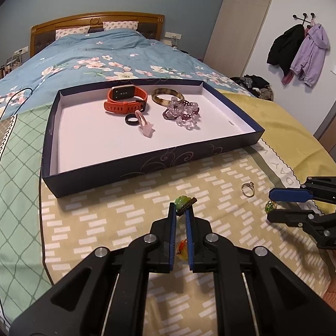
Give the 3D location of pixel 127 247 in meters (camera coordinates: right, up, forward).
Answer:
(-0.021, -0.041, 0.073)

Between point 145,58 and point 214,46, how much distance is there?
1.84m

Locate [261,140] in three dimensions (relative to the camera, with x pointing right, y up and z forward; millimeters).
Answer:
(174, 52, 259)

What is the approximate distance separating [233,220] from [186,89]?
0.919 feet

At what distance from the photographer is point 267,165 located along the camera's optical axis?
215 mm

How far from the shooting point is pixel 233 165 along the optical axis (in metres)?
0.20

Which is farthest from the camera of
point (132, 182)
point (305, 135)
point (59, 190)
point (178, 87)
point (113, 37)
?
point (113, 37)

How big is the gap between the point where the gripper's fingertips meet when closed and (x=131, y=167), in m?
0.06

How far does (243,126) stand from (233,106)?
45 mm

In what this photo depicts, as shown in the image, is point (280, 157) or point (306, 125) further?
point (306, 125)

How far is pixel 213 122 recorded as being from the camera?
0.845ft

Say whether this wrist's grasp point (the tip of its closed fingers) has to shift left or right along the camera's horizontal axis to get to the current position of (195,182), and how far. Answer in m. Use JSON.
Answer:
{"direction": "right", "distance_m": 0.020}

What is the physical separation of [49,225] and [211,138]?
0.753 feet

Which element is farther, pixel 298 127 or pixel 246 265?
pixel 298 127

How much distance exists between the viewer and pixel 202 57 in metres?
2.21

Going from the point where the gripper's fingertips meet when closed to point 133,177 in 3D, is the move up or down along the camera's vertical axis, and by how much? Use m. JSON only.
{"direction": "up", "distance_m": 0.024}

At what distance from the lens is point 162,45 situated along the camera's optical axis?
129.1cm

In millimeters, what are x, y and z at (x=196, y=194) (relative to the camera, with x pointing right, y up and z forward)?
(29, -27, 159)

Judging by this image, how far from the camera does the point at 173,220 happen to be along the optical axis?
0.325 ft

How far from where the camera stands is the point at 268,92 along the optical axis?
1.33m

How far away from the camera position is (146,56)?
0.90 meters

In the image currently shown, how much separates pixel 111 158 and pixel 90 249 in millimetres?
97

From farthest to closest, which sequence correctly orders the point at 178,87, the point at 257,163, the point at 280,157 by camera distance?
the point at 178,87 > the point at 280,157 > the point at 257,163

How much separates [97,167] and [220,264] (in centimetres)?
11.2

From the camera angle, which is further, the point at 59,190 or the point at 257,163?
the point at 257,163

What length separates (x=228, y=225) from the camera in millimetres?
141

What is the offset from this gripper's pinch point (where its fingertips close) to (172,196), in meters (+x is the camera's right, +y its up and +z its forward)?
(-0.006, 0.006, 0.022)
